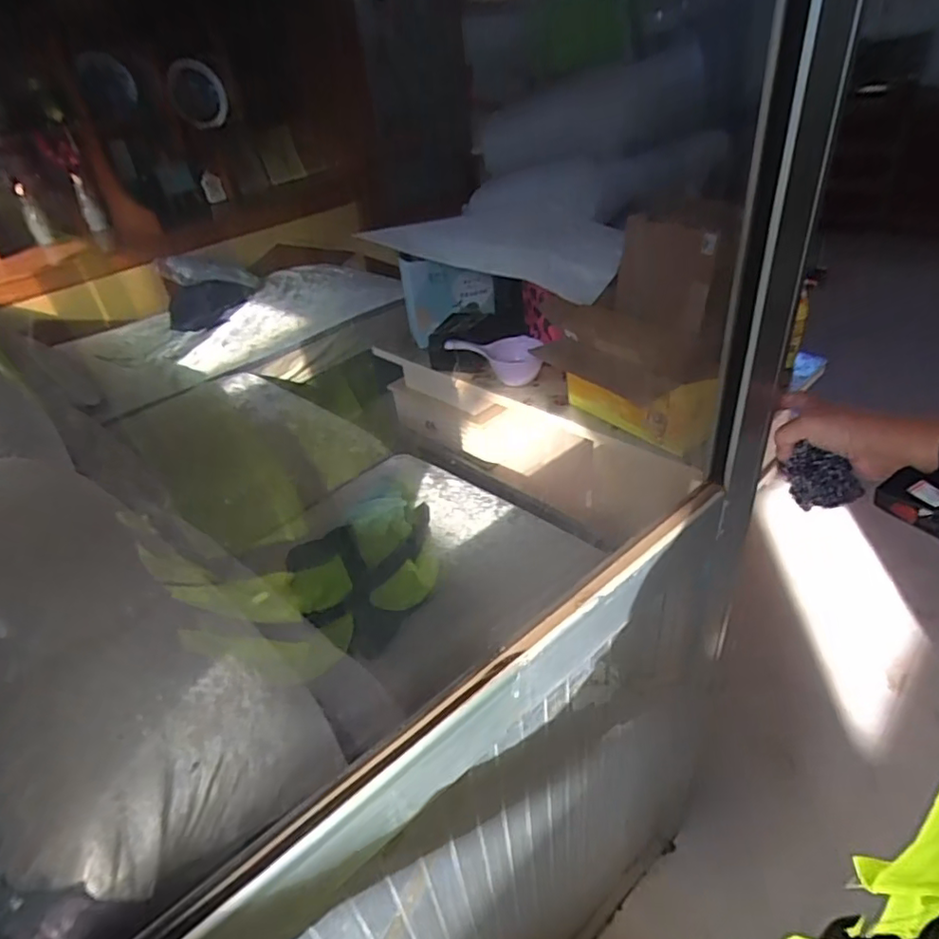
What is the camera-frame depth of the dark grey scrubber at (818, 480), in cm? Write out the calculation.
Edge pixels: (784, 478), (859, 478)
Physical size parallel to the image plane ~ 6.8 cm
Size in the image = 859 - 784 = 75 px
Focal length ~ 590 px
Distance = focal length * physical size / size in the image = 590 * 6.8 / 75 = 53.5 cm
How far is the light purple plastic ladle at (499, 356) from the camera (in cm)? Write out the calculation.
Edge pixels: (445, 349), (542, 343)
Physical size parallel to the image plane ~ 29.2 cm
Size in the image = sqrt((542 - 445)**2 + (349 - 343)**2) = 97 px
Distance = focal length * physical size / size in the image = 590 * 29.2 / 97 = 177.6 cm
